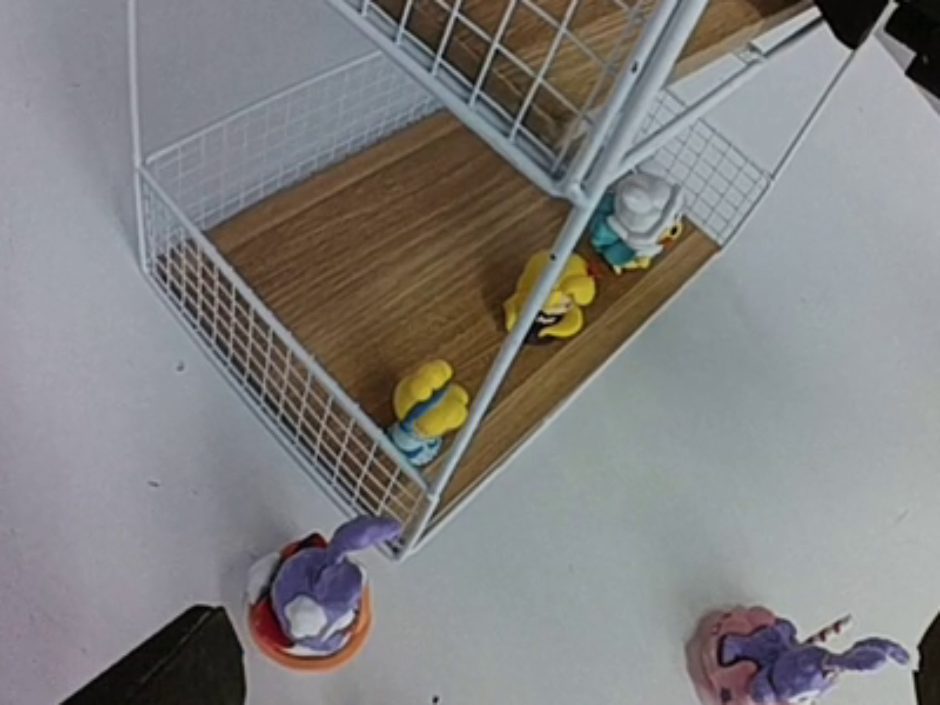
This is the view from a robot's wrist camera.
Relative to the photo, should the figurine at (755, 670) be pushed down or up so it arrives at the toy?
up
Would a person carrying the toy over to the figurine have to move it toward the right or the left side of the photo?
right
